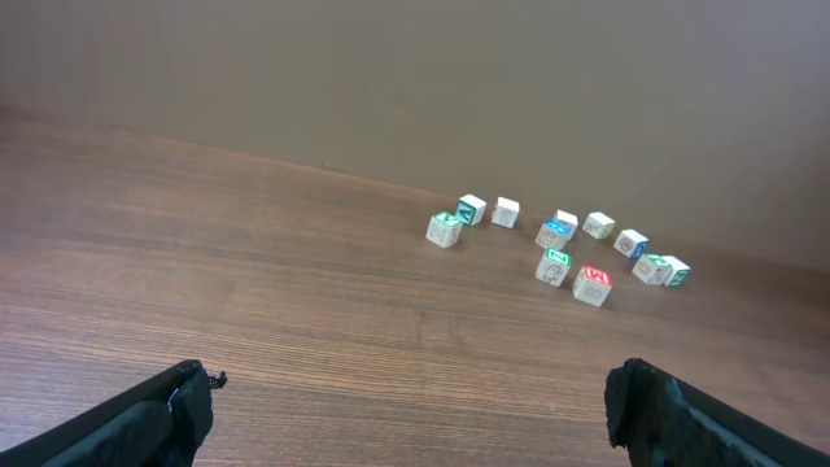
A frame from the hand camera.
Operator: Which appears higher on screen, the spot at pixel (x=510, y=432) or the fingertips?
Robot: The fingertips are higher in the image.
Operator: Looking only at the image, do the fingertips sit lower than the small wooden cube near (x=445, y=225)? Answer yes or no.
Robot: Yes.
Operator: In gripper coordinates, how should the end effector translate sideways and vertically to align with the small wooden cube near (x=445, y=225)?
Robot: It's 34 mm to the right and 136 mm down.
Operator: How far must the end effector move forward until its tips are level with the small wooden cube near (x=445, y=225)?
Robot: 379 mm forward.
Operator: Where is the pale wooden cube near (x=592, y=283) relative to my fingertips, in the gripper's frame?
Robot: Using the gripper's own axes, the move from the fingertips to the pale wooden cube near (x=592, y=283) is 196 mm to the right, 182 mm down and 326 mm forward.
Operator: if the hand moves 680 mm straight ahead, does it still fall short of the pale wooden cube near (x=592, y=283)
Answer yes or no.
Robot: no
